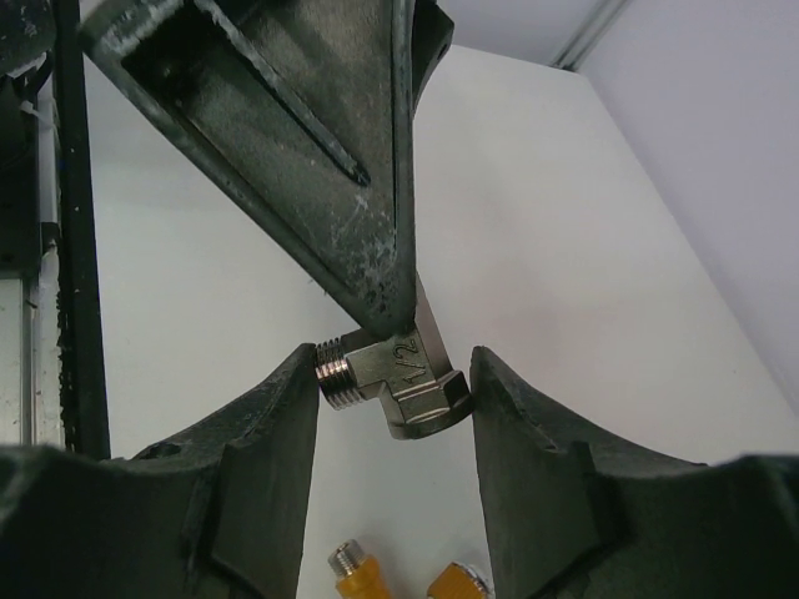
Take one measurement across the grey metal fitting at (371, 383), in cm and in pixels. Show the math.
Actual size ~ 3.6 cm
Edges: (329, 403), (445, 349)
Apparent size = sqrt((445 - 329)**2 + (403 - 349)**2) = 128 px
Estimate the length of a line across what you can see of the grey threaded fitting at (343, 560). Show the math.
Actual size ~ 2.0 cm
Edges: (332, 568), (361, 549)
Apparent size = sqrt((361 - 332)**2 + (568 - 549)**2) = 35 px
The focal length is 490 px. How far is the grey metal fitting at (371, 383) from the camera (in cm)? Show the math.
Distance = focal length * actual size / apparent size = 490 * 3.6 / 128 = 13.8 cm
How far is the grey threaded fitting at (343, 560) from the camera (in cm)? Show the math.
Distance = focal length * actual size / apparent size = 490 * 2.0 / 35 = 28.0 cm
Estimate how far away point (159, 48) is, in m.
0.096
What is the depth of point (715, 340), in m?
0.583
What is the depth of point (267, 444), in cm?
8.2
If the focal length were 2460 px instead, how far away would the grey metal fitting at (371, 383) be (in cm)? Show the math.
Distance = focal length * actual size / apparent size = 2460 * 3.6 / 128 = 69.2 cm
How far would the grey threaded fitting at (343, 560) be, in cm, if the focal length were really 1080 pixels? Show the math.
Distance = focal length * actual size / apparent size = 1080 * 2.0 / 35 = 61.7 cm
